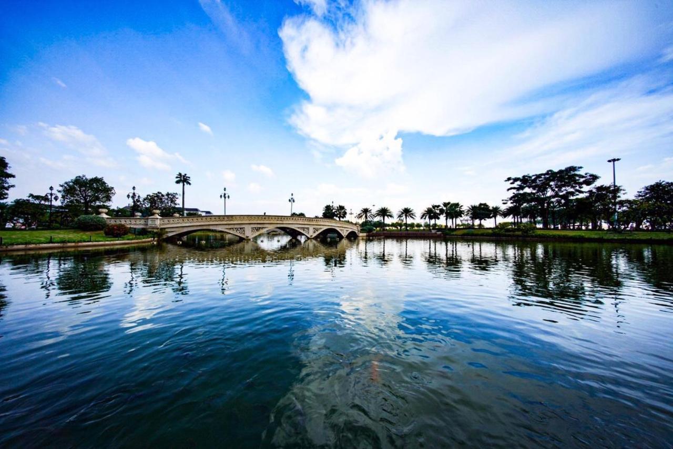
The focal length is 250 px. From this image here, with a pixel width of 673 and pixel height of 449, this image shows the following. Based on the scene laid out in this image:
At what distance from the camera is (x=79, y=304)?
10469 mm

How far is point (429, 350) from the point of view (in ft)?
21.8

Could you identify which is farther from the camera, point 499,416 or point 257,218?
point 257,218

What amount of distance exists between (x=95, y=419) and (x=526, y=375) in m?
8.19

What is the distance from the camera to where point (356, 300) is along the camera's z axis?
11383 millimetres

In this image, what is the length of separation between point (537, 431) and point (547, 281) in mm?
15711

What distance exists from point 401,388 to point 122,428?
4724mm

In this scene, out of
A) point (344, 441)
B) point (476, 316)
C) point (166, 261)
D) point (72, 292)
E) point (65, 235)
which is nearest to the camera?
point (344, 441)

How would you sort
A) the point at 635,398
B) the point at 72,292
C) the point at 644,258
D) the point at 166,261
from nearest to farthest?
the point at 635,398 < the point at 72,292 < the point at 166,261 < the point at 644,258

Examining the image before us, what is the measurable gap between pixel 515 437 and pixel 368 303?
7.35 m

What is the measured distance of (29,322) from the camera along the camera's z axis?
8445 mm

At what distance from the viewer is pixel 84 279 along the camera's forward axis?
14984mm

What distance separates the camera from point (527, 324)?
8672mm

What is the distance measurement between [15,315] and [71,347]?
508 cm

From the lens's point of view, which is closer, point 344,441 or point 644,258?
point 344,441

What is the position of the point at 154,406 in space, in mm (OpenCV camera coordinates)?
(-3193, 3184, 4445)

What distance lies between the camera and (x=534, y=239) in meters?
62.7

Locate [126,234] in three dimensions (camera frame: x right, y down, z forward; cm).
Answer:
(-3648, 169, 4416)

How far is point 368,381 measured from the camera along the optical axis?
5.22 meters

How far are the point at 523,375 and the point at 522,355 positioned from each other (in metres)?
1.08

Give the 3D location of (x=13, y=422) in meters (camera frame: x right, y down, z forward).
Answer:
(-5.00, 3.07, 3.92)

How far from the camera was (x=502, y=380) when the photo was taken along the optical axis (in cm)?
535

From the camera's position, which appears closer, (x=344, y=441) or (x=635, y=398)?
(x=344, y=441)
